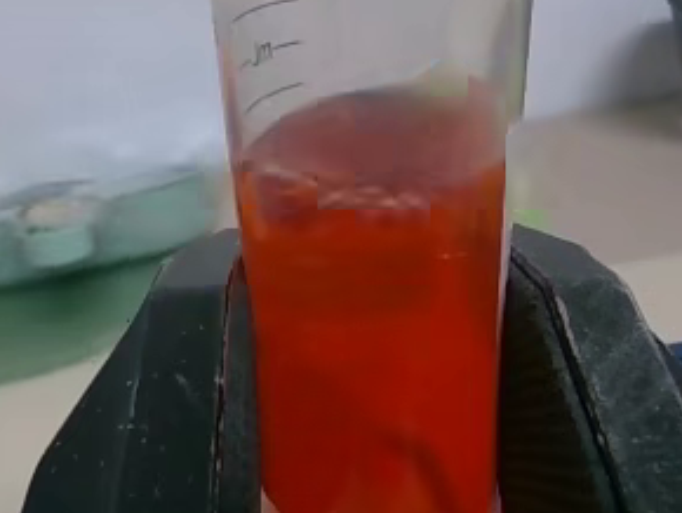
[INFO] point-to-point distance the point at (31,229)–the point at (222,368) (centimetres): 31.6
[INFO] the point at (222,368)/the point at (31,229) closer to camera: point at (222,368)
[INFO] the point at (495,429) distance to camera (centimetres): 8.7
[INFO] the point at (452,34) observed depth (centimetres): 7.0
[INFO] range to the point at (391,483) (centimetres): 8.3
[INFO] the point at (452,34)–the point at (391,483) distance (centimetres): 3.9
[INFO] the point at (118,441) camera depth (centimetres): 6.5
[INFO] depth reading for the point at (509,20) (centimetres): 7.2
